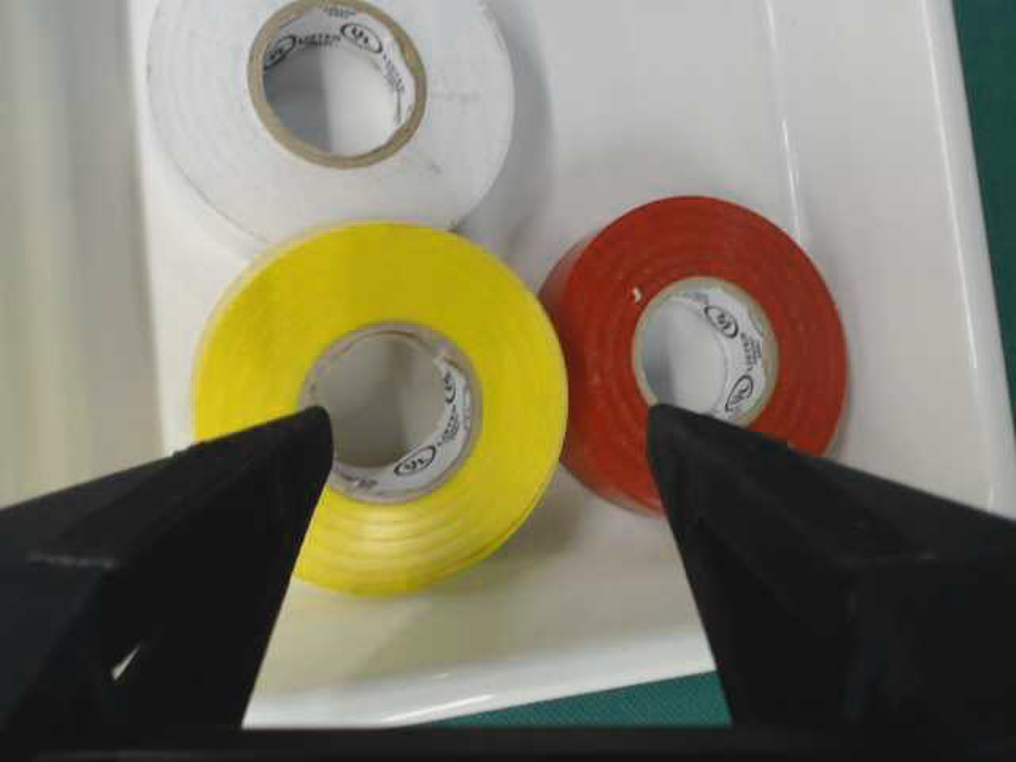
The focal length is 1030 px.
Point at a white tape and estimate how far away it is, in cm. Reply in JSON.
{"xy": [438, 56], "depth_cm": 21.8}
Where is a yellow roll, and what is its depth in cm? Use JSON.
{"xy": [329, 286], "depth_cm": 19.0}
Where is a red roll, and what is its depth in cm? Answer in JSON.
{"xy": [704, 253], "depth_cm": 23.2}
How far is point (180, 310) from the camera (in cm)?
21.7
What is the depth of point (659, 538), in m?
0.240
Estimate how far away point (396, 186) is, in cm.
21.2
